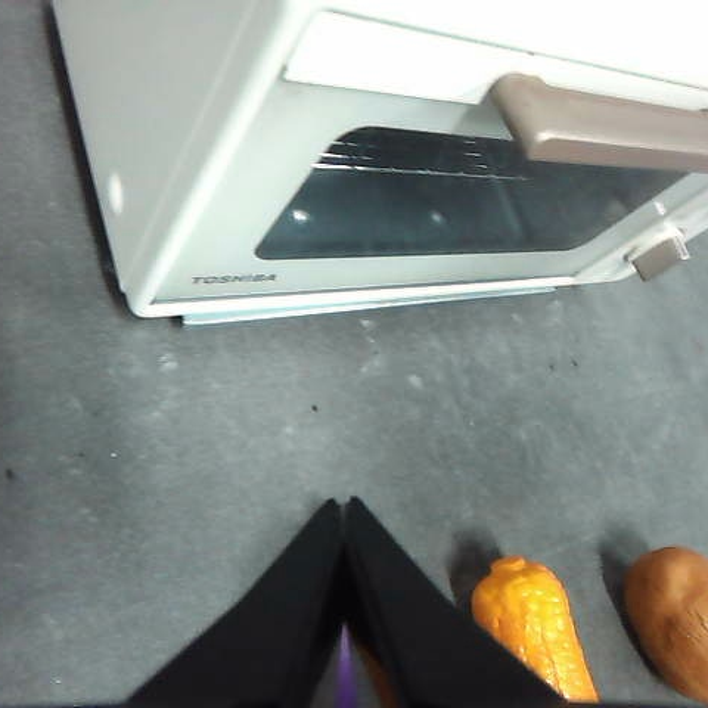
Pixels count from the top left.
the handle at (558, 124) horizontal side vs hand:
right
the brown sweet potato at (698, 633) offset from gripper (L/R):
right: 187 mm
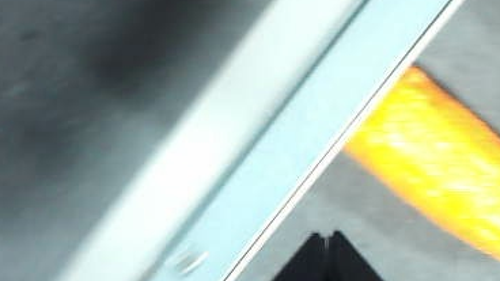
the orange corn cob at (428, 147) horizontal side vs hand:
right
